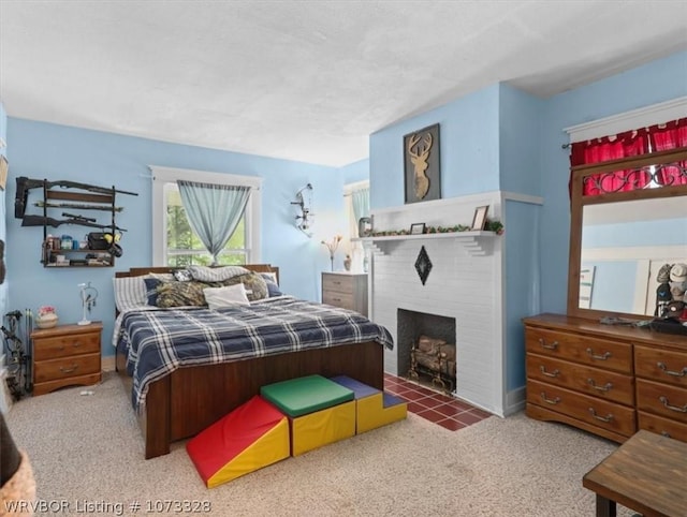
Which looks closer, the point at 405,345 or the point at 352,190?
the point at 405,345

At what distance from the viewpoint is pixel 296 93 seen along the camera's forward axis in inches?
128

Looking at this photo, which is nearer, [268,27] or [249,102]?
[268,27]

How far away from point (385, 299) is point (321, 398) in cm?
176

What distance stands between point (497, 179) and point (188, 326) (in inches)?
102

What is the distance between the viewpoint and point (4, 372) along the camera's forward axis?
3309 millimetres

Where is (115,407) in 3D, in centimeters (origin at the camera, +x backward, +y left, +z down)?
(-317, 183, 119)

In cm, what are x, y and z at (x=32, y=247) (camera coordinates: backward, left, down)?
(-389, 306, -11)

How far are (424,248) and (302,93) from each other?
5.68ft

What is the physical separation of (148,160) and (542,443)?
15.2 feet

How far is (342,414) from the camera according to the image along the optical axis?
2.56 meters

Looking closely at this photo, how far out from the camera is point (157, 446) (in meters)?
2.40

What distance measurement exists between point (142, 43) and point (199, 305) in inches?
90.8

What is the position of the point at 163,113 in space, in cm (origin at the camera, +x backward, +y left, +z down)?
(-369, 168, -136)

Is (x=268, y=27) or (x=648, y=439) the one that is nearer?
(x=648, y=439)

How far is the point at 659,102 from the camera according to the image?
2697mm

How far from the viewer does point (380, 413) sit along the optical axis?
2.77m

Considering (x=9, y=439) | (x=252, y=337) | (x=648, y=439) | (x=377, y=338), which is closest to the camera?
(x=9, y=439)

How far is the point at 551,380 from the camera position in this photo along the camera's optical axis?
9.16 ft

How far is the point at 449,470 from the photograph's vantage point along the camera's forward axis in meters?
2.24

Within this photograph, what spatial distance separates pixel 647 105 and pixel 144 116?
4158 mm

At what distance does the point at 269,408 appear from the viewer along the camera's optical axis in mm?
2492

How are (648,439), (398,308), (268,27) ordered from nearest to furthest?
(648,439), (268,27), (398,308)
